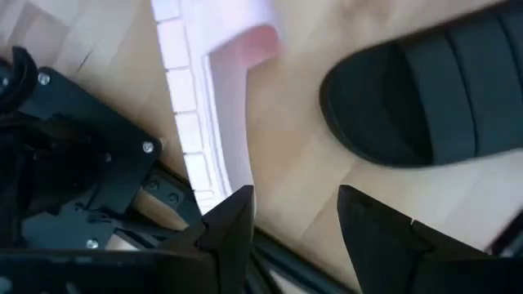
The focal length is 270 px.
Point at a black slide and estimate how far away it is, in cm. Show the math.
Pixel: (422, 95)
Endpoints: (416, 34), (446, 163)
Size in the image = √((446 - 416)² + (163 - 34)²) = 132 px
True size ≈ 9.0 cm
Distance = focal length × true size / size in the image = 270 × 9.0 / 132 = 18.4 cm
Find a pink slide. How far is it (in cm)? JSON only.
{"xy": [218, 33], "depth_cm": 13.6}
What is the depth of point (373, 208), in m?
0.08
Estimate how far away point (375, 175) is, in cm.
23.4
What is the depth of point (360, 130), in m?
0.20
